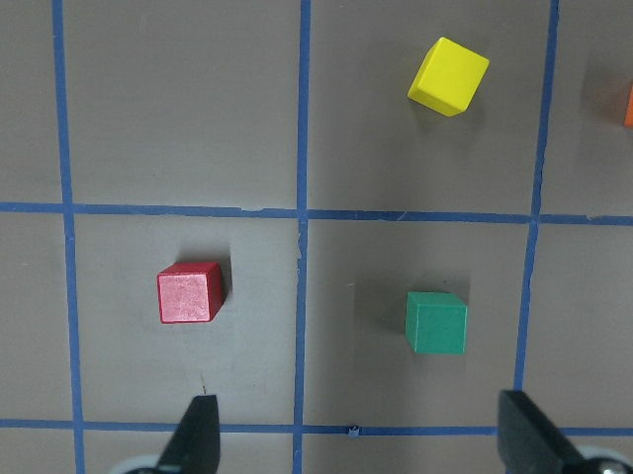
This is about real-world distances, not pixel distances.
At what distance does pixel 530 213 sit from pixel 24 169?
0.519m

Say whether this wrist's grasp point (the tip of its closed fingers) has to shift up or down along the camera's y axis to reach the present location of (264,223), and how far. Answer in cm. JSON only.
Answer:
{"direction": "up", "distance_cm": 7.1}

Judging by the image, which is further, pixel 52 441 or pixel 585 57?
pixel 52 441

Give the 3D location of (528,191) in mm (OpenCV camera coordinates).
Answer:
(213, -46, 470)

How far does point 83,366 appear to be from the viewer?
49.2cm

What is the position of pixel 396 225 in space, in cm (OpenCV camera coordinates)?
(7.8, -1.1, 47.4)

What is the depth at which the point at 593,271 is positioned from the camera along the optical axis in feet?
1.585

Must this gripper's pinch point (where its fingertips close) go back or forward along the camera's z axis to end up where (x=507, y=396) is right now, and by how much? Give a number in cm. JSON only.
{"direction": "back", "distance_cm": 2.1}

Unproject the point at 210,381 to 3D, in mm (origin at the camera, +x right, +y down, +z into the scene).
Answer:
(-120, 158, 496)

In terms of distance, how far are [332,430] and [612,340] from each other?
320 mm

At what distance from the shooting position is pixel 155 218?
47.0 centimetres

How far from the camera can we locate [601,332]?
49.3cm

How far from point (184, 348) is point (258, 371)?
0.274 feet

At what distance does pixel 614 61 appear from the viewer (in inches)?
17.81

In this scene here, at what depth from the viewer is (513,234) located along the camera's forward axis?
1.563ft

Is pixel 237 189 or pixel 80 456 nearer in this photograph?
pixel 237 189

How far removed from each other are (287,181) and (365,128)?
9.5cm

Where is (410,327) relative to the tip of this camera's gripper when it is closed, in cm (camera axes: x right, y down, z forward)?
(7.9, 3.4, 30.2)

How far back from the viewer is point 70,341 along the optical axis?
487 mm

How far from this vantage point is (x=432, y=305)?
0.437 m

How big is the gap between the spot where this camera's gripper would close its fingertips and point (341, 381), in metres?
0.352

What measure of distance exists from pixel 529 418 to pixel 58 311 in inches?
19.29

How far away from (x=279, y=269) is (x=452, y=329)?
0.183m

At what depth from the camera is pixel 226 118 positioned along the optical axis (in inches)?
17.96

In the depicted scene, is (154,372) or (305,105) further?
(154,372)
